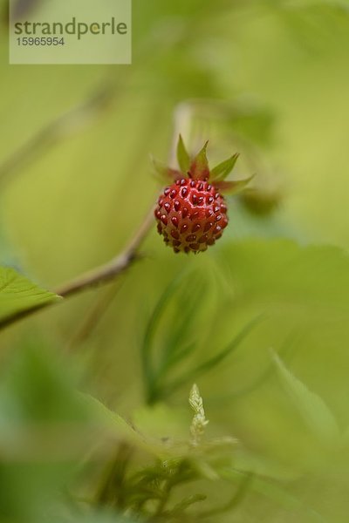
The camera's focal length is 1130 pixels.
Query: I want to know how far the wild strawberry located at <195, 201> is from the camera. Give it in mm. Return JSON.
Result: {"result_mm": 157}
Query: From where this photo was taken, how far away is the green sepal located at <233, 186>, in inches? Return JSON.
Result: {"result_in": 6.5}
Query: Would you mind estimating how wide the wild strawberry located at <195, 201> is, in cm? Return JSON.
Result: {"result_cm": 0.9}
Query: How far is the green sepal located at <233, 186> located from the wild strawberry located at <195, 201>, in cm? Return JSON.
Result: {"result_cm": 1.0}
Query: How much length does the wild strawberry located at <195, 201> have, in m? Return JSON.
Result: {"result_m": 0.016}
